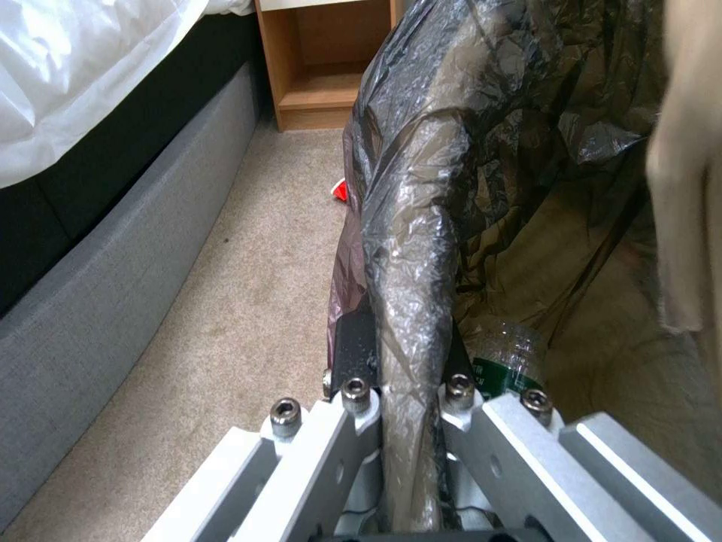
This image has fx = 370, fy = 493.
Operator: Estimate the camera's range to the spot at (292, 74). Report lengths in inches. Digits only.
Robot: 47.1
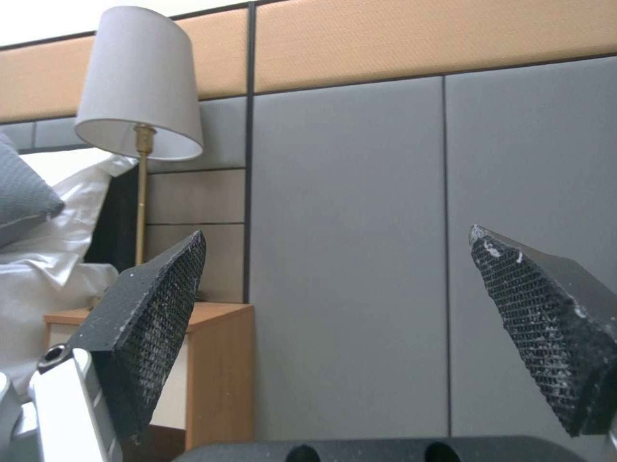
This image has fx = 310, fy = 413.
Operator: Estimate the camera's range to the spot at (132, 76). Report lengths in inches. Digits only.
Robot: 28.2
